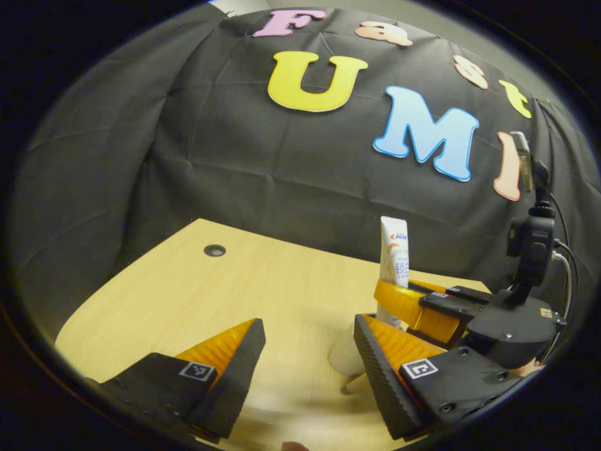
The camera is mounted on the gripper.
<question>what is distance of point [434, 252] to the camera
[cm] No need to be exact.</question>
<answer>approx. 68 centimeters</answer>
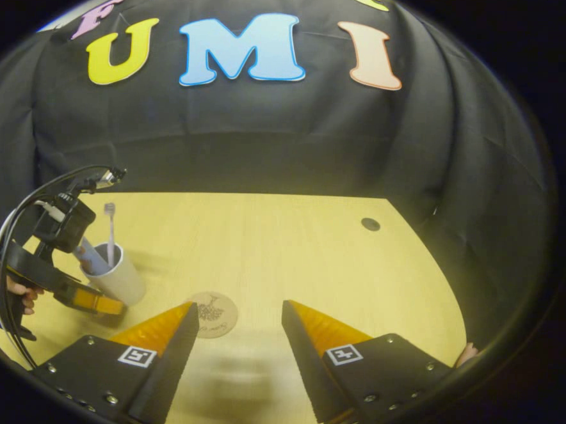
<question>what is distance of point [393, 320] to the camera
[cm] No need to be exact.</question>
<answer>approx. 28 centimeters</answer>
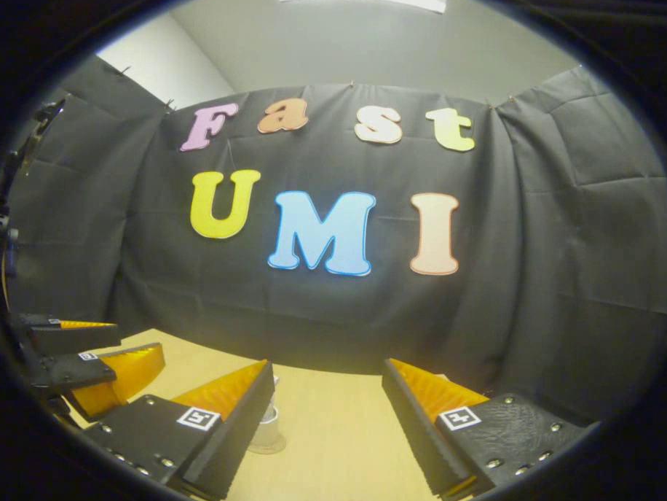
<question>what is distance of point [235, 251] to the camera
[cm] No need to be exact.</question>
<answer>approx. 78 centimeters</answer>
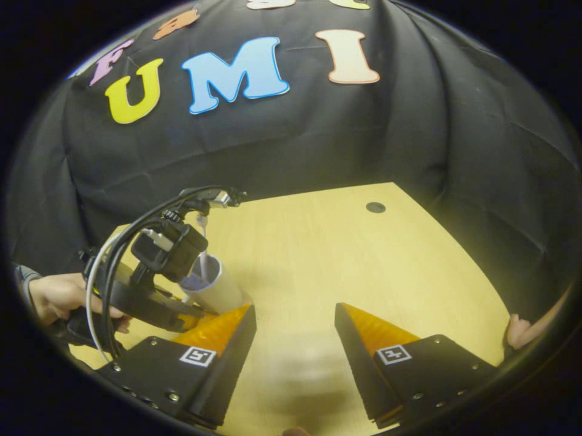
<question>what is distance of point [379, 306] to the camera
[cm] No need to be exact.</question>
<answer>approx. 27 centimeters</answer>
